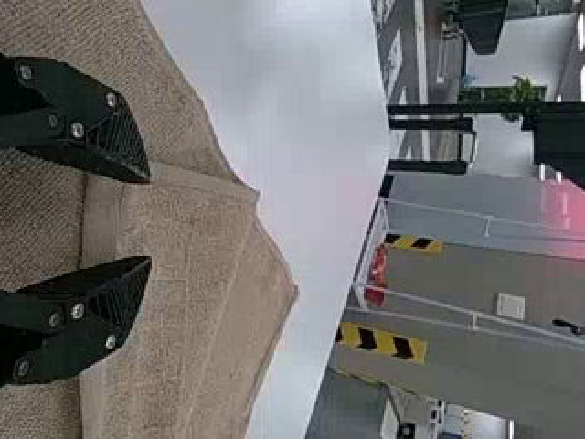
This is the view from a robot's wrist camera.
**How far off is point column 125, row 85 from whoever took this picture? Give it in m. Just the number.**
0.197

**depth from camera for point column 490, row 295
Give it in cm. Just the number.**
205.4

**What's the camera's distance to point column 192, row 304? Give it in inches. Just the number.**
9.5

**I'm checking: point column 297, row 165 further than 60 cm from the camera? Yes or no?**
no

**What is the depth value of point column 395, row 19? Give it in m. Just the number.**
4.192

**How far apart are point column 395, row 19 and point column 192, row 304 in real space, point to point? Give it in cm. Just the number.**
465.7

